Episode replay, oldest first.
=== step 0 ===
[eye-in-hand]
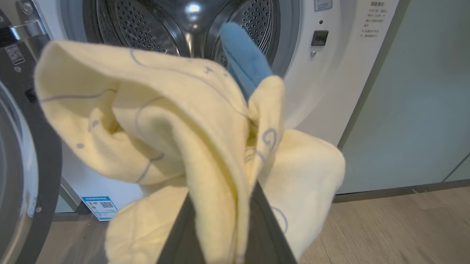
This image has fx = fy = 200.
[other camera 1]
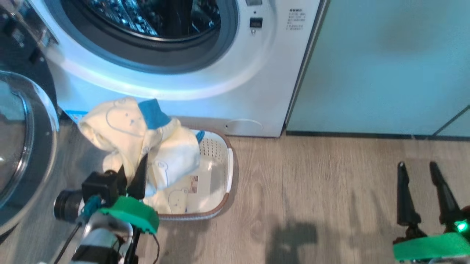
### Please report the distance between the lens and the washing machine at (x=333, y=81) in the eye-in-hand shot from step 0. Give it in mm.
330 millimetres

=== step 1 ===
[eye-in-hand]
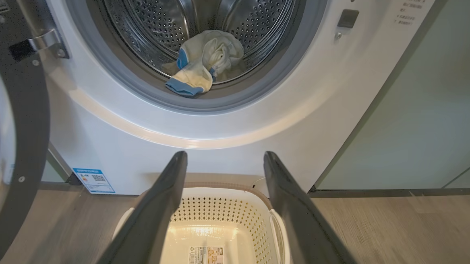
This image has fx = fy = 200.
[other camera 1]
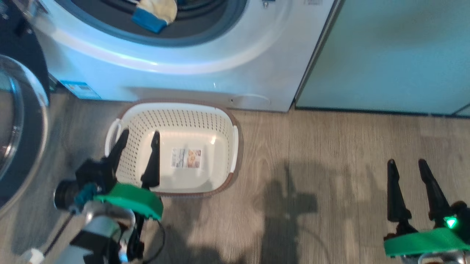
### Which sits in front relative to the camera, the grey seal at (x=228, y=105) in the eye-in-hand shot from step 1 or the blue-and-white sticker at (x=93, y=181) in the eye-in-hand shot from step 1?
the grey seal

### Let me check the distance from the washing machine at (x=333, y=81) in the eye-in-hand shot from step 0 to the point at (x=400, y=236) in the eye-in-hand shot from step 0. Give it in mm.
540 millimetres

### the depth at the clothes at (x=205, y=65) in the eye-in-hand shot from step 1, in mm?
417 millimetres

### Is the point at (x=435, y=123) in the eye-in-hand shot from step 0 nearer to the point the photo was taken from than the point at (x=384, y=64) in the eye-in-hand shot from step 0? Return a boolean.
false

